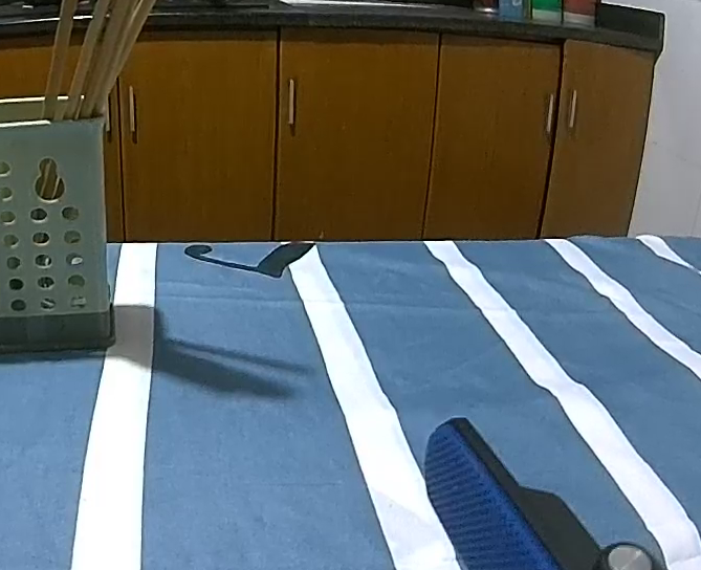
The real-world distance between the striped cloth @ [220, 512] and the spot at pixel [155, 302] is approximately 20.4 cm.
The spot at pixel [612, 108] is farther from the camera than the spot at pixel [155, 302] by 136.0 cm.
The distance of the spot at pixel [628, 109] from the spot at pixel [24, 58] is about 170.9 cm.
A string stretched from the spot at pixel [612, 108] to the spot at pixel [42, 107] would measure 180.9 cm.
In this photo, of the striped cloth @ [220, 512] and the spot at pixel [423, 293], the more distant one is the spot at pixel [423, 293].
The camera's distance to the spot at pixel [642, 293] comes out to 54.0 cm.
